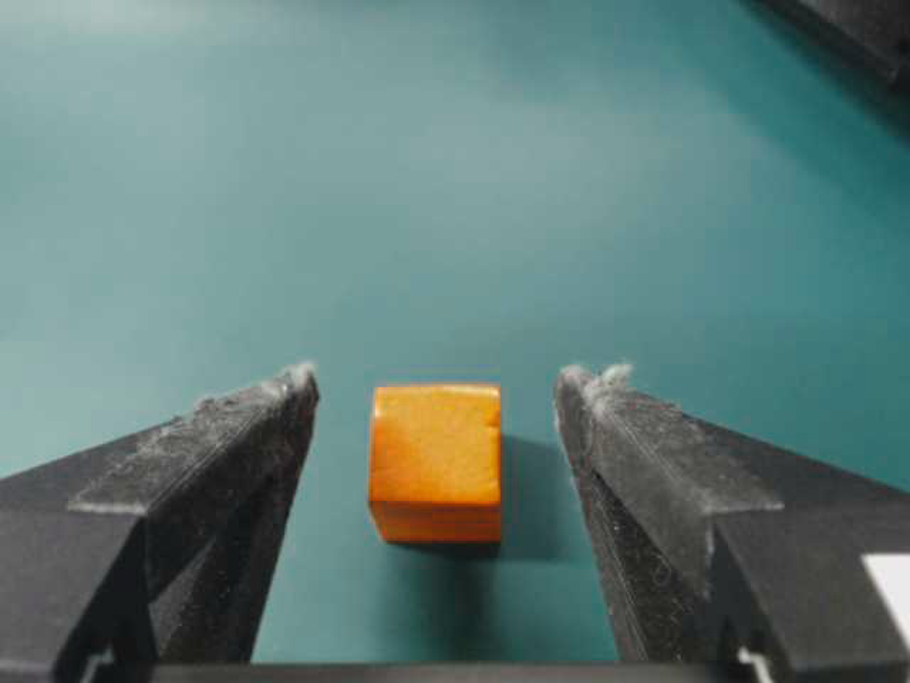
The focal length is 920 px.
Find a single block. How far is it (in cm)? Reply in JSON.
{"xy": [434, 463], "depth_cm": 15.9}
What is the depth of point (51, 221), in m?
0.228
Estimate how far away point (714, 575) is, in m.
0.084
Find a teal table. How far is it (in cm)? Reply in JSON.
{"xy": [455, 172], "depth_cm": 22.7}
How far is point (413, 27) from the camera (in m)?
0.250
